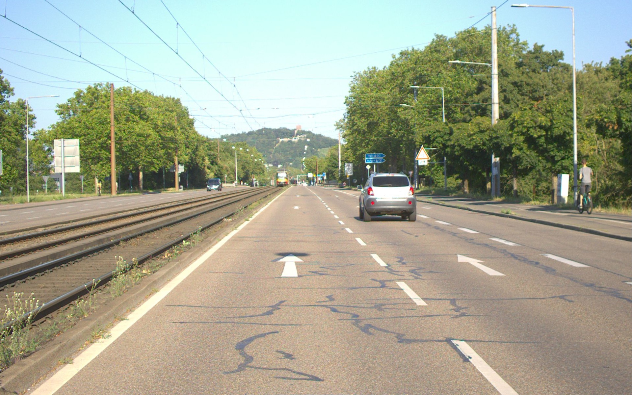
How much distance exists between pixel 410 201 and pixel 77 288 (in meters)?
22.6

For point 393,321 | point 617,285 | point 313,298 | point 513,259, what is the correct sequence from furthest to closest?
point 513,259
point 617,285
point 313,298
point 393,321

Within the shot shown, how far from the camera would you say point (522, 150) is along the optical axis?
200ft

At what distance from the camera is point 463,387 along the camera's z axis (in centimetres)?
811

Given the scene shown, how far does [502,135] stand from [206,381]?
176ft

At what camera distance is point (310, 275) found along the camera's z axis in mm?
17191

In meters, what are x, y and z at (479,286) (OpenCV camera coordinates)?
(2.28, 1.27, 15.46)

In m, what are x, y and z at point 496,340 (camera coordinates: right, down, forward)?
(1.71, 1.37, 10.52)

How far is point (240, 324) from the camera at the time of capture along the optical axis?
456 inches

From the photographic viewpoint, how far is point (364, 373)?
8.74m

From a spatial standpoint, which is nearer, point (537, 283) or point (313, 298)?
point (313, 298)

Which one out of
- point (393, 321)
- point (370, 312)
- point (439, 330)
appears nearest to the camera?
point (439, 330)

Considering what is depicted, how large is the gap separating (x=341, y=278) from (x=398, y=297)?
2.50 meters

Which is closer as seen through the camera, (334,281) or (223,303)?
(223,303)

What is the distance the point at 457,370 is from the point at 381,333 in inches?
88.9

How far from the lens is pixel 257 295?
563 inches

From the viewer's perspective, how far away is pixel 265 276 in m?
16.9

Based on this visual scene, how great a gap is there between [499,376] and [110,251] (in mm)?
17115

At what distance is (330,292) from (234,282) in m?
1.85

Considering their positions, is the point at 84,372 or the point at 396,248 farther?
the point at 396,248

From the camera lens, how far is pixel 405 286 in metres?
15.6

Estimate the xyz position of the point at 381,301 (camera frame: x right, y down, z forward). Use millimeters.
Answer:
(828, 1303, 13748)

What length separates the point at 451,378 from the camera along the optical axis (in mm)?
8523
